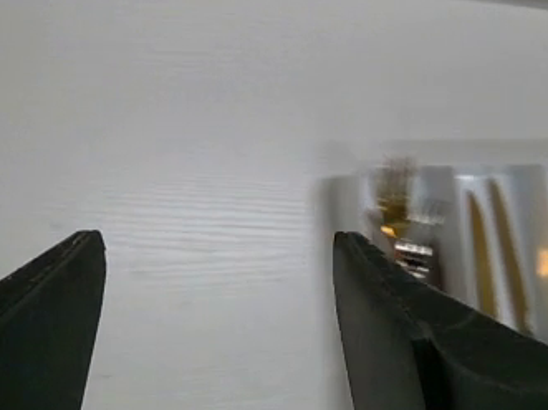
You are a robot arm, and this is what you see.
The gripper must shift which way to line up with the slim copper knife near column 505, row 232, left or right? Right
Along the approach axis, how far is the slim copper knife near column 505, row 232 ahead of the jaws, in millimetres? 193mm
